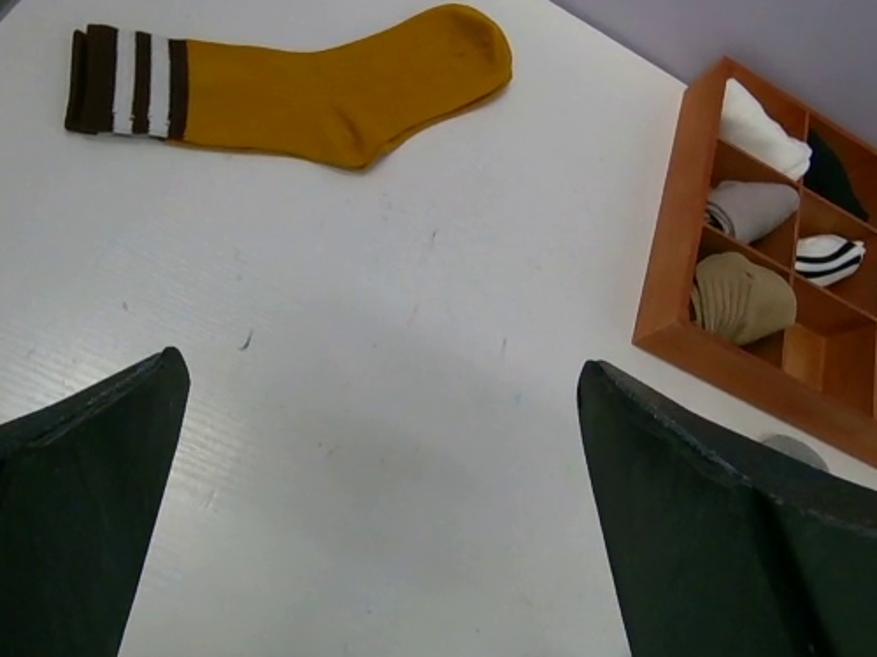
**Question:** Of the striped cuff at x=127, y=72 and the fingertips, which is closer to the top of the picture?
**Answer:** The striped cuff at x=127, y=72

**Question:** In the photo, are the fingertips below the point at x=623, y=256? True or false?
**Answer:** True

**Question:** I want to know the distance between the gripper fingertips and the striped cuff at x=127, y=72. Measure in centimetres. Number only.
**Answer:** 35.1

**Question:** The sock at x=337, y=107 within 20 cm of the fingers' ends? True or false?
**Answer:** False

